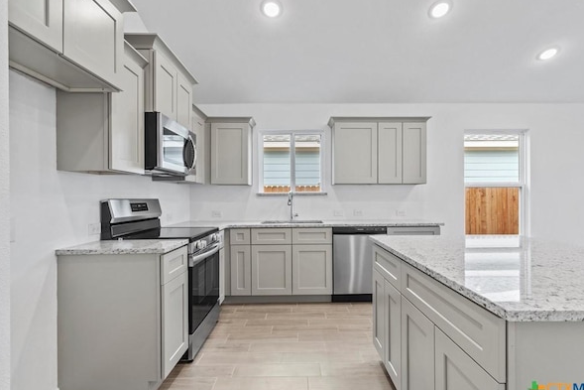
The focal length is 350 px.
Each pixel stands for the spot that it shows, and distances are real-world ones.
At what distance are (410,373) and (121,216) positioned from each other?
7.30 feet

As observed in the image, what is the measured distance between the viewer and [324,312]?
3.63 m

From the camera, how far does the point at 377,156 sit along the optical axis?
4248 millimetres

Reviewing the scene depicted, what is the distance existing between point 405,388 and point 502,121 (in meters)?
4.12

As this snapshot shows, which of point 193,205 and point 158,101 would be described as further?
point 193,205

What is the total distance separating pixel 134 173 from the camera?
93.7 inches

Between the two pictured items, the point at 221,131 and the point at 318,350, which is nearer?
the point at 318,350

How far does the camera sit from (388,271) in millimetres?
2061

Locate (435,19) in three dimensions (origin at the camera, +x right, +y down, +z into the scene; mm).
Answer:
(1432, -1746, 3452)

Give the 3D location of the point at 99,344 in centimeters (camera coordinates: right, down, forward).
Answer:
(-113, 88, 205)

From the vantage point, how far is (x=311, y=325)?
3.26 m

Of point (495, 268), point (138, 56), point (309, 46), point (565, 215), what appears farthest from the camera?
point (565, 215)

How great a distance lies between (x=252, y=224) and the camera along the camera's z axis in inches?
156

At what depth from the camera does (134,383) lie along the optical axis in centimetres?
207

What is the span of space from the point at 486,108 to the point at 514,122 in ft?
1.36

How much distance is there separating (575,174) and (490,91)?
1.63 m

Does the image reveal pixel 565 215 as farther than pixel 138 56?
Yes

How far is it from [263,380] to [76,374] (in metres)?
1.12

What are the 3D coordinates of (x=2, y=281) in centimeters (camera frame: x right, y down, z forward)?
(-71, 21, 85)

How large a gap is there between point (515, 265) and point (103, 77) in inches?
82.4

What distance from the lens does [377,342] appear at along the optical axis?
93.9 inches

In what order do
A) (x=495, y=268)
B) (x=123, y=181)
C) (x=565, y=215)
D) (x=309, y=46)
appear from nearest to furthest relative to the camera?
1. (x=495, y=268)
2. (x=123, y=181)
3. (x=309, y=46)
4. (x=565, y=215)

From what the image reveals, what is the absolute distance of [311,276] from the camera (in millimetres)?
3937
